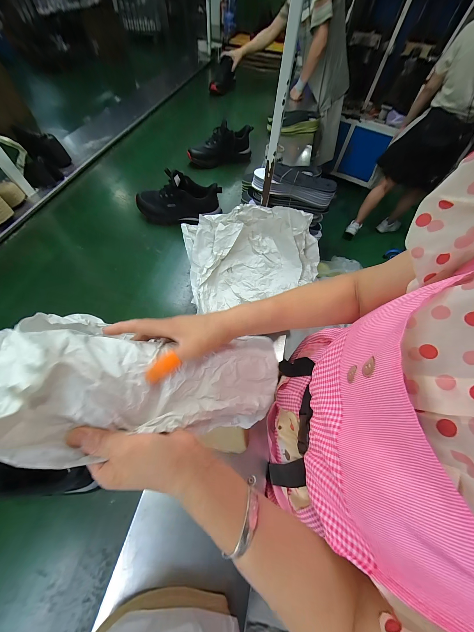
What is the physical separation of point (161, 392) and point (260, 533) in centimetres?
16.6

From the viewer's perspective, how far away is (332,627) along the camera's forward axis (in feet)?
0.587

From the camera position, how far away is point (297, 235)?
1.946 ft

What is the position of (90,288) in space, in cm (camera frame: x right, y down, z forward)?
(-45.1, -8.5, 66.9)

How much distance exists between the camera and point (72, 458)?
0.198 meters

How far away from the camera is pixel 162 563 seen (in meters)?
0.401

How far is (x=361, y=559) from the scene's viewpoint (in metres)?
0.164

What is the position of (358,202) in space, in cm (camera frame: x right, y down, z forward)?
(109.7, -102.1, 196.3)

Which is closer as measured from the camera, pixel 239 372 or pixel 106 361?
pixel 106 361

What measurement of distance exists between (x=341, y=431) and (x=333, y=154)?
2.176 metres

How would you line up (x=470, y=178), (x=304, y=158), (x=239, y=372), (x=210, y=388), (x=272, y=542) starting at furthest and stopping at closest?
1. (x=304, y=158)
2. (x=239, y=372)
3. (x=210, y=388)
4. (x=272, y=542)
5. (x=470, y=178)

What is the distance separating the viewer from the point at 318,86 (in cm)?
140.6

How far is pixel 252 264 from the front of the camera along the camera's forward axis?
24.69 inches

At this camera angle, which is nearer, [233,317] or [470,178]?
[470,178]

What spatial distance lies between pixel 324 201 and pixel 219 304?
0.439 meters

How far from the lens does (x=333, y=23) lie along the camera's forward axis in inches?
45.85

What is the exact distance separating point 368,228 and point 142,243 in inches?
70.14

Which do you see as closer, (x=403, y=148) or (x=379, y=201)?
(x=403, y=148)

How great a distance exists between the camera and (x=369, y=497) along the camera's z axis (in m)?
0.152

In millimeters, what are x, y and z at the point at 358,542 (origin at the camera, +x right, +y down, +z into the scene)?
(96, 178, 171)

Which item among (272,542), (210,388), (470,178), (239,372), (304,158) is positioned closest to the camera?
(470,178)

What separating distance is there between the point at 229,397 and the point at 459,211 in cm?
29.9

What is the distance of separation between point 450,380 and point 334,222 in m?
2.315
